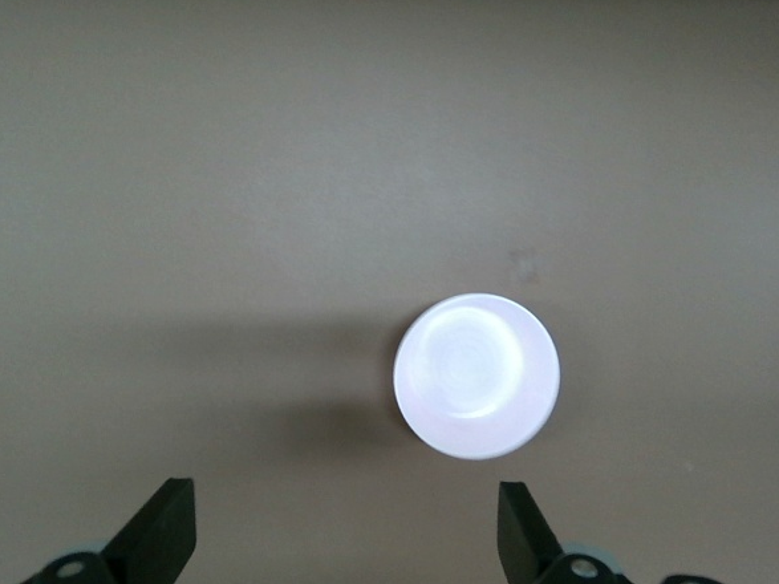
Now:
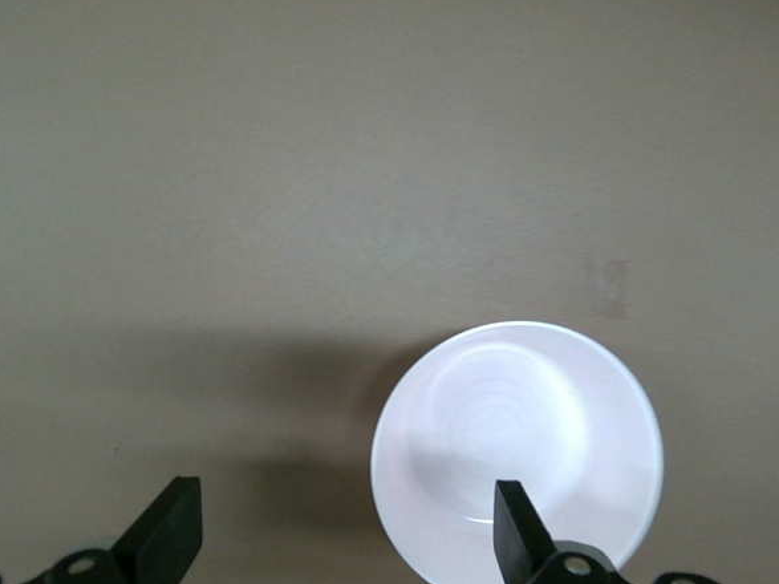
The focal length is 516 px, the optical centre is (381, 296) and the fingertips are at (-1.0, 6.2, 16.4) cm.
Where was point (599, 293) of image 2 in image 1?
[522, 270]
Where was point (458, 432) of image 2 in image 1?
[443, 363]
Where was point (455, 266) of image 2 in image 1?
[428, 261]
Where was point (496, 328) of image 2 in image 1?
[458, 298]
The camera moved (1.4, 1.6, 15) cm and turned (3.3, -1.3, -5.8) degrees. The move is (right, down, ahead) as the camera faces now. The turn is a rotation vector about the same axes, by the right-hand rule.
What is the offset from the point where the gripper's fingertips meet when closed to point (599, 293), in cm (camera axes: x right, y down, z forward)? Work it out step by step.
In image 1: (522, 270)
Lens distortion: small
Without the rotation = (522, 270) rotated by (-3.3, 1.3, 5.8) degrees = (535, 315)
Disparity in x = 535 - 599 = -64 px
Pixels from centre = 535 - 381 = 154 px
Depth = (focal length * move right - pixels from centre * move ahead) / disparity = (516 * 1.4 - 154 * 15) / (-64) = (722.4 - 2310) / (-64) = -1587.6 / (-64) = 24.8 cm
Right of the camera = (x - centre x) * depth / focal length = (599 - 381) * 24.8 / 516 = 10.5 cm
Down from the camera = (y - centre y) * depth / focal length = (293 - 296) * 24.8 / 516 = -0.1 cm
From the fingertips = (right, down, depth) - fingertips = (10.5, -0.1, 24.8) - (-1.0, 6.2, 16.4) = (11.5, -6.3, 8.4) cm
Would closing now pinch that exact spot? no
